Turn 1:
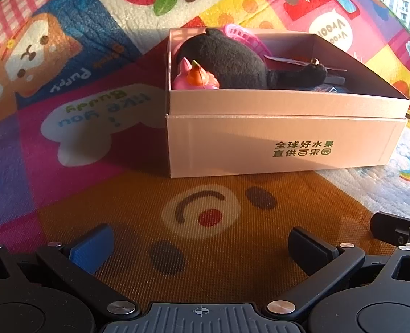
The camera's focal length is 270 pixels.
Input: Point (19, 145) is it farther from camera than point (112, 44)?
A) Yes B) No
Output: B
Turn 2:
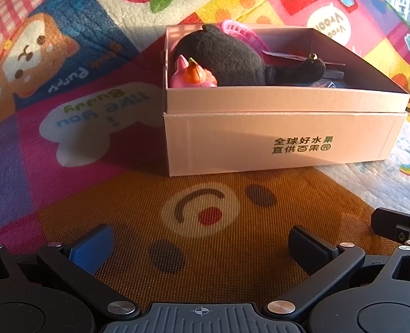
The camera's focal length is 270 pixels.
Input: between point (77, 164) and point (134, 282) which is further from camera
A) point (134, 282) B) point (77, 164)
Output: B
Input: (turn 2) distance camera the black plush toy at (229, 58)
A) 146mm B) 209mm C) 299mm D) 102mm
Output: B
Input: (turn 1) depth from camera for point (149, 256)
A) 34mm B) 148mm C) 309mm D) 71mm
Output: B
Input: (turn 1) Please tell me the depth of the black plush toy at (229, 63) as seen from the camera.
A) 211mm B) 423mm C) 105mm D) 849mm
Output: A
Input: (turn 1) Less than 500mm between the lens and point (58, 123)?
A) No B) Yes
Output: B
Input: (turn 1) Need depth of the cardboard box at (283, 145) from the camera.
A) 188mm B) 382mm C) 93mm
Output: A
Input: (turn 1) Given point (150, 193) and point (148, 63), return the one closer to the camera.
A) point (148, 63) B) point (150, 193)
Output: B
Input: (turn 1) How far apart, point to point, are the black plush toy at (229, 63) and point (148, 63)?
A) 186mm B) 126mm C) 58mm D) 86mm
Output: A
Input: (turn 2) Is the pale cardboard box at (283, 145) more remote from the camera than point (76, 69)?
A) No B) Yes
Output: A
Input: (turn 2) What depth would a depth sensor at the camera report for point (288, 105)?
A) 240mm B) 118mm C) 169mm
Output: C
